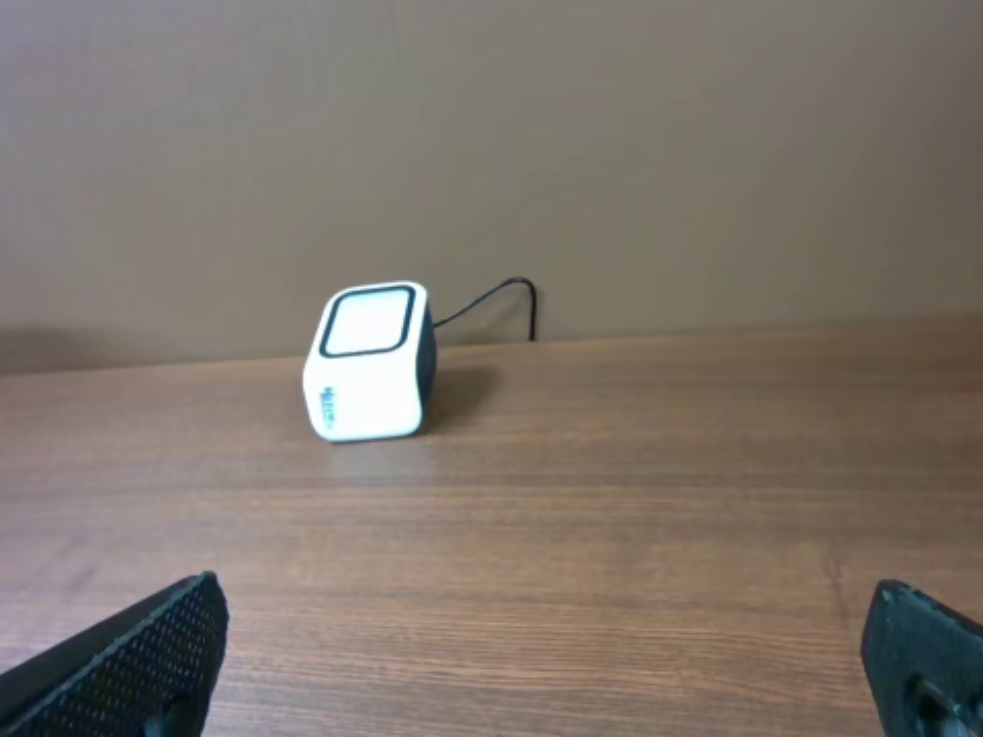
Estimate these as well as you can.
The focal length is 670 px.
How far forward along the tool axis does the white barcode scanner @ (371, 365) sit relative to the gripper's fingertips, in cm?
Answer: 37.8 cm
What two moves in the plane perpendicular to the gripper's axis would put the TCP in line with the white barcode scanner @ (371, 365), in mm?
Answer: left by 131 mm; down by 134 mm
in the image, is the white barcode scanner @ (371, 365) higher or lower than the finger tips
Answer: higher
